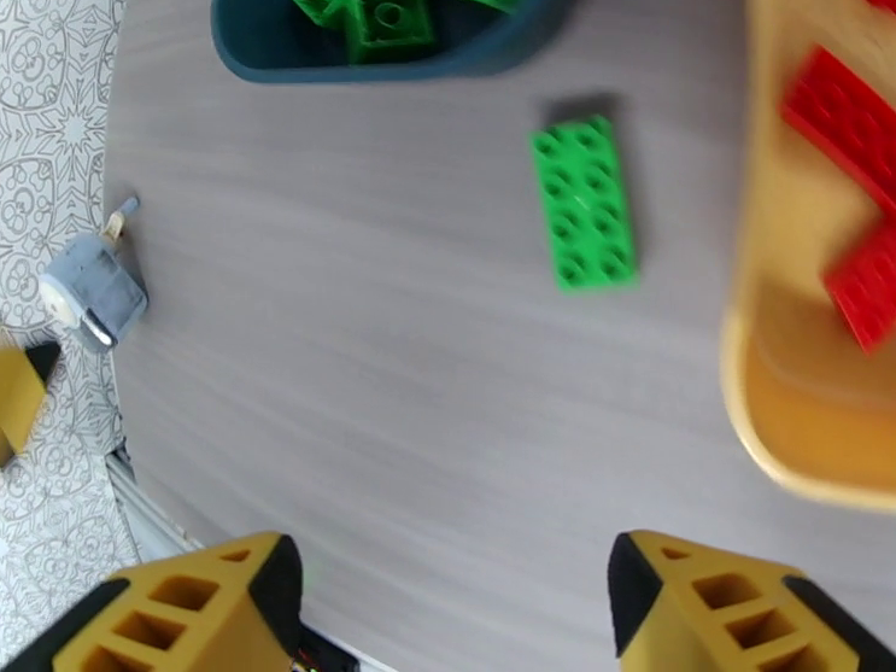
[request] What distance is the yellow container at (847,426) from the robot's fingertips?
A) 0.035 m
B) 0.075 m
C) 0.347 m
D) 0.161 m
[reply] D)
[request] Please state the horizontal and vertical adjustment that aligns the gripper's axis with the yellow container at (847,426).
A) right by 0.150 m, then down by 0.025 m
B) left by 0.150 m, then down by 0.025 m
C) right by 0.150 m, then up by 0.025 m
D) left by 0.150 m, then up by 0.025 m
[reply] A)
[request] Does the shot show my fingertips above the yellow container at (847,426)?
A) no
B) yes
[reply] A)
